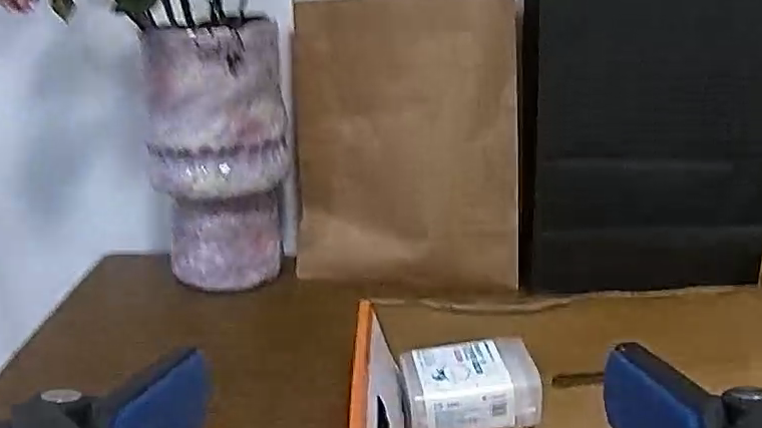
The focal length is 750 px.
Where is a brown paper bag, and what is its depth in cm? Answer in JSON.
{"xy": [403, 79], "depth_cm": 67.0}
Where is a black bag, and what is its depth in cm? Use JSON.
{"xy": [665, 47], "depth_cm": 60.8}
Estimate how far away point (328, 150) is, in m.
0.70
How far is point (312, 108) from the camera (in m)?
0.70
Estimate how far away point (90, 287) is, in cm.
67.9
